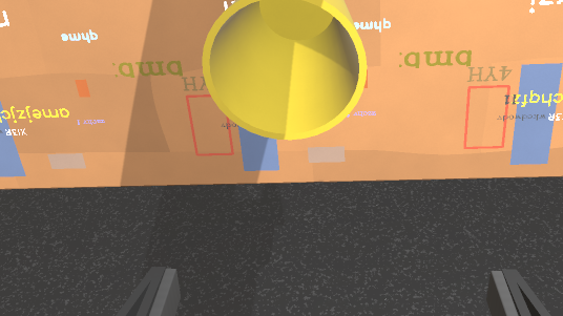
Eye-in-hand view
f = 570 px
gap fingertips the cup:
19.2cm
